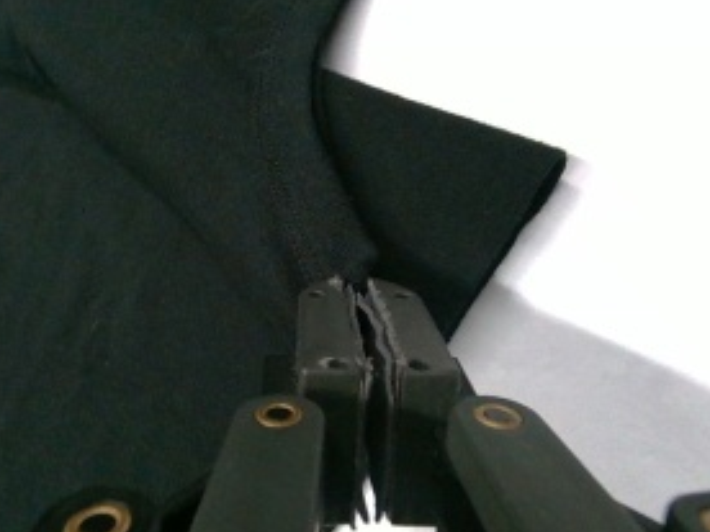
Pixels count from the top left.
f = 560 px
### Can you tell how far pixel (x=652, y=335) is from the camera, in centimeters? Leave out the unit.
11.2

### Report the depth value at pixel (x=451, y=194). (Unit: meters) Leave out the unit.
0.121

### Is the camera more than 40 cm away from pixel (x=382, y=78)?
No.

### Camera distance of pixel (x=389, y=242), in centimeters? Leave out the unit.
12.6

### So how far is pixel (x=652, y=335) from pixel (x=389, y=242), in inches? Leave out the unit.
2.1

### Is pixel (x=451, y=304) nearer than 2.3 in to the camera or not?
No.

